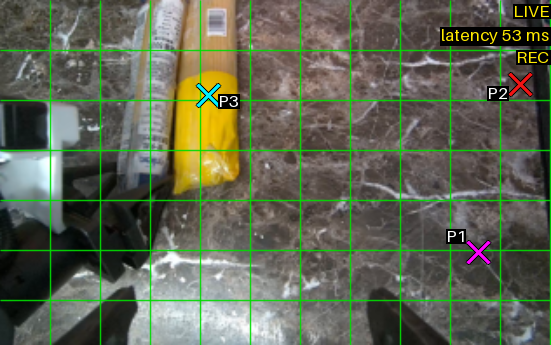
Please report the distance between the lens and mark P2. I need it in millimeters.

328 mm

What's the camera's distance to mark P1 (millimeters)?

288 mm

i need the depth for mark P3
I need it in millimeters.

264 mm

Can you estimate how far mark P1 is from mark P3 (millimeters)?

343 mm

